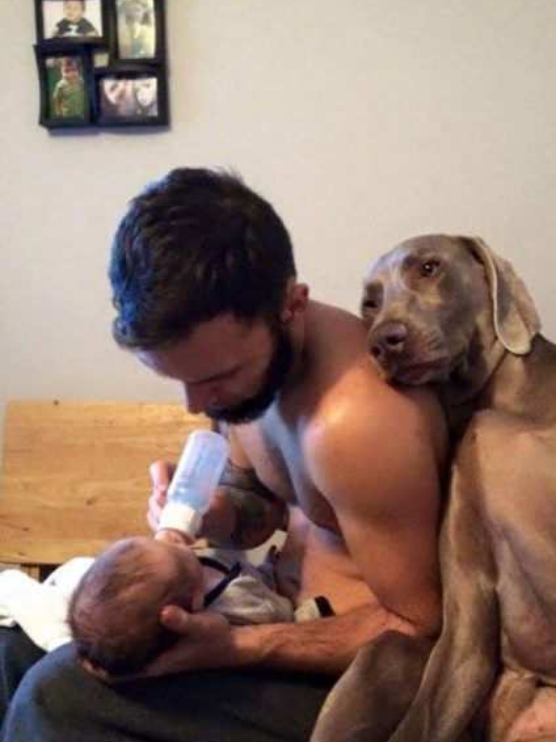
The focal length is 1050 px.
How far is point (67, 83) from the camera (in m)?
2.508
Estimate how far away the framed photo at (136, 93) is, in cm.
247.7
